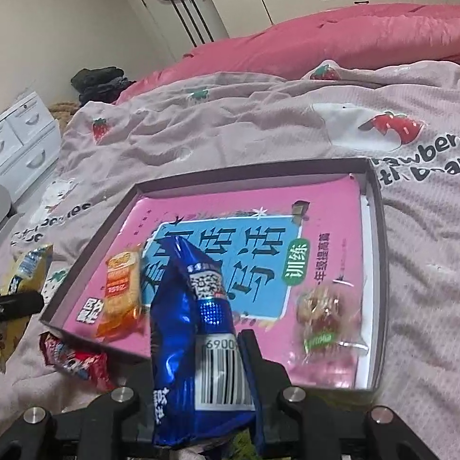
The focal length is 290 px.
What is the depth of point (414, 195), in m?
0.227
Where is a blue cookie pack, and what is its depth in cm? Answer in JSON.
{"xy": [203, 402], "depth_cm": 7.5}
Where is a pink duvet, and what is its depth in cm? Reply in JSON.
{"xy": [285, 47], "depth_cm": 52.6}
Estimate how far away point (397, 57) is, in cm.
43.3
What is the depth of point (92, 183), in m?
0.473
